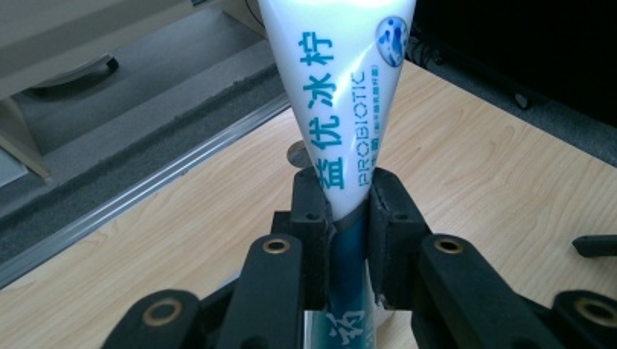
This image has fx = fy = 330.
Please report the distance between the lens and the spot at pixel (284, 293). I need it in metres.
roughly 0.058 m
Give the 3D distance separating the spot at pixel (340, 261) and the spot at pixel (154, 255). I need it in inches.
roughly 13.2 in
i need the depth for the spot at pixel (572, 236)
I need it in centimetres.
roughly 34.0 cm
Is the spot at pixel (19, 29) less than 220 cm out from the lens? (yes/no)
yes
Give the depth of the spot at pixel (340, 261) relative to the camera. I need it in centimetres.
roughly 9.3 cm
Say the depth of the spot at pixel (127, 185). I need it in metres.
roughly 1.248 m
